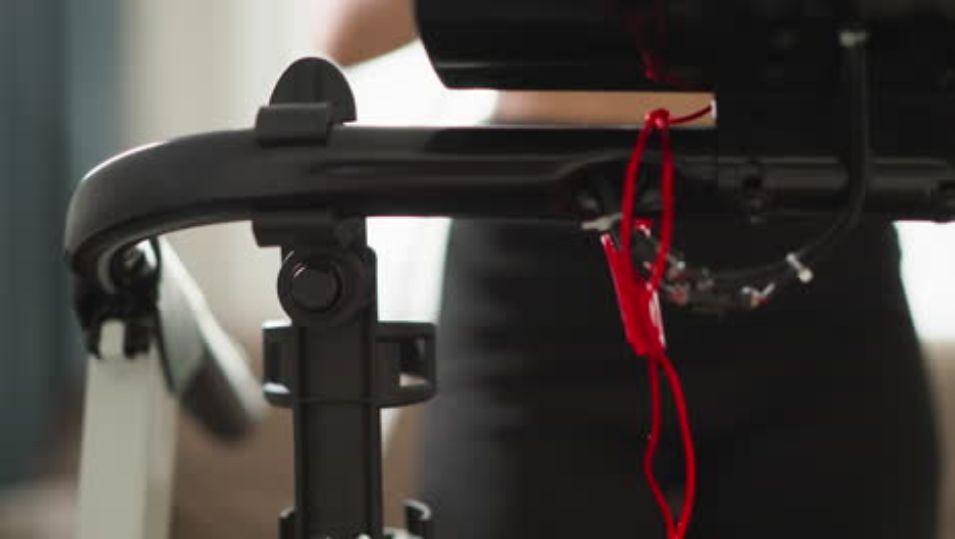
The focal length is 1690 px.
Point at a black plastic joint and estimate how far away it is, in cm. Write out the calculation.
Location: (405, 364)
Edge pixels: (405, 405), (407, 323)
Size in the image = sqrt((407 - 405)^2 + (405 - 323)^2) = 82 px
Physical size ≈ 3.6 cm
Depth = focal length * physical size / size in the image = 1690 * 3.6 / 82 = 74.2 cm
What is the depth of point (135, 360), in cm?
92.5
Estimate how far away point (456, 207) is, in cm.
71.8
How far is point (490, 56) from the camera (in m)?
0.685
